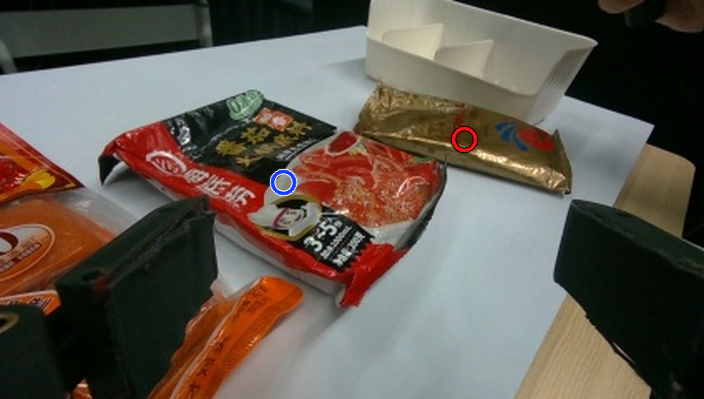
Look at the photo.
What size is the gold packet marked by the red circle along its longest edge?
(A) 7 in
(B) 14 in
A
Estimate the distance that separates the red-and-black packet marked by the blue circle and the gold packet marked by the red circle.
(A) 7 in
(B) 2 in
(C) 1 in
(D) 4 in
A
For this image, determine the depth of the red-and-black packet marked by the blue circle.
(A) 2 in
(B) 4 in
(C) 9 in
C
